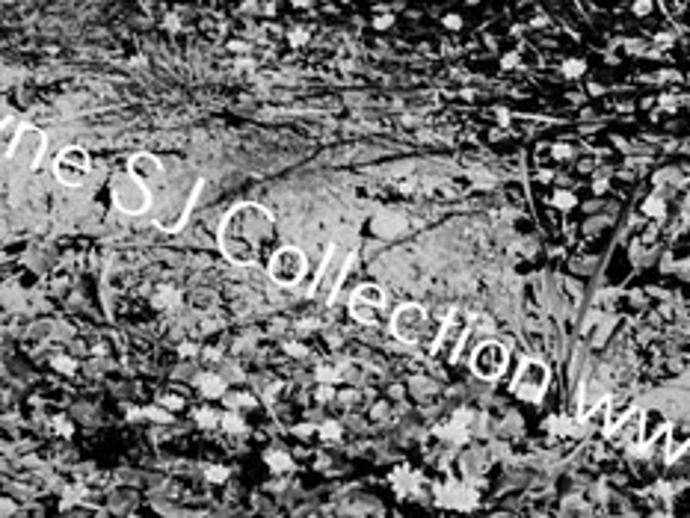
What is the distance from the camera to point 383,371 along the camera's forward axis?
3.61 metres

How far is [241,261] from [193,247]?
136 millimetres

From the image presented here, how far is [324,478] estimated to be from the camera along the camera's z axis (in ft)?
10.8

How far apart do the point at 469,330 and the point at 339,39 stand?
1347mm

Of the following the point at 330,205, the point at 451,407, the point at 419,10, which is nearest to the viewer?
the point at 451,407

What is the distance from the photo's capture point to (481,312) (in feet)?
12.3

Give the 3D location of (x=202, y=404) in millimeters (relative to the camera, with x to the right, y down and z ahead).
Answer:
(-286, 295, 3554)

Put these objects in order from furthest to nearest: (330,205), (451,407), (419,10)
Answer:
1. (419,10)
2. (330,205)
3. (451,407)

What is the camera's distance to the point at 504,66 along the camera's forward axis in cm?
444

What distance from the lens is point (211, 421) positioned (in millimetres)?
3406

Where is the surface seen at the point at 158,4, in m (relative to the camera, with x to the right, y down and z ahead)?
(-0.52, -0.71, 5.01)

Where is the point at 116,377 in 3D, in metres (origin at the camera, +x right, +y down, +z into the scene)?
(-0.47, 0.25, 3.65)

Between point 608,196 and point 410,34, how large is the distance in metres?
1.06

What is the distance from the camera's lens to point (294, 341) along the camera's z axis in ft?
12.2

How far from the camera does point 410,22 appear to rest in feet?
15.8

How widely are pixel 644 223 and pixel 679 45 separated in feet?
2.49

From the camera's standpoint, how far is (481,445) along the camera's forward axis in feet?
11.0

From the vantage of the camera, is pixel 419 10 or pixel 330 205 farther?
pixel 419 10

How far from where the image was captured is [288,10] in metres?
4.97

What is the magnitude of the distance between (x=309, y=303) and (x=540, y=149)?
2.36ft

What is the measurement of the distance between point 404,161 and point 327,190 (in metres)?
0.21

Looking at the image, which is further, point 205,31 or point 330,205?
point 205,31
